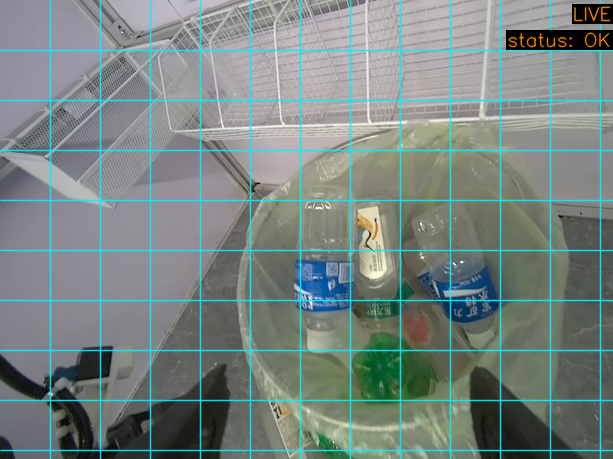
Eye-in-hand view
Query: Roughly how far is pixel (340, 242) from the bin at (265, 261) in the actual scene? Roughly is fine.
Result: approx. 8 cm
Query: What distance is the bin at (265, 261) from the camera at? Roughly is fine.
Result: approx. 30 cm
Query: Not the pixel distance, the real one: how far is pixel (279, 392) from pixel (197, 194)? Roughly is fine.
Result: approx. 66 cm
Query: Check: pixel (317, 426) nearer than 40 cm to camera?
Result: yes
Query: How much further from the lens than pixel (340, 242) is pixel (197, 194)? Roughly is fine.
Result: approx. 47 cm
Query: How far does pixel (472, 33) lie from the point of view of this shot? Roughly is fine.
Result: approx. 32 cm
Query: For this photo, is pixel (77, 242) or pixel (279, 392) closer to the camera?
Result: pixel (279, 392)
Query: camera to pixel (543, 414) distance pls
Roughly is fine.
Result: approx. 13 cm
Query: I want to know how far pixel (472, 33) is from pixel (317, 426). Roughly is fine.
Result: approx. 42 cm
